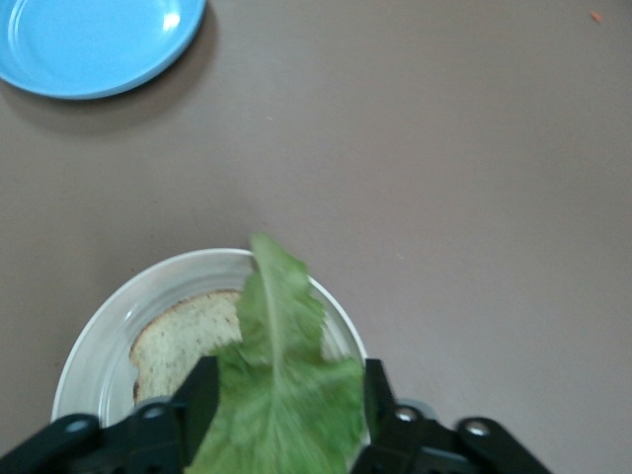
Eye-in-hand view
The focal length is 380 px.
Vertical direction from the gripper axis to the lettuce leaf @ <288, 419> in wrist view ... Down.
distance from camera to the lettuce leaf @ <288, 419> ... 9.1 in.
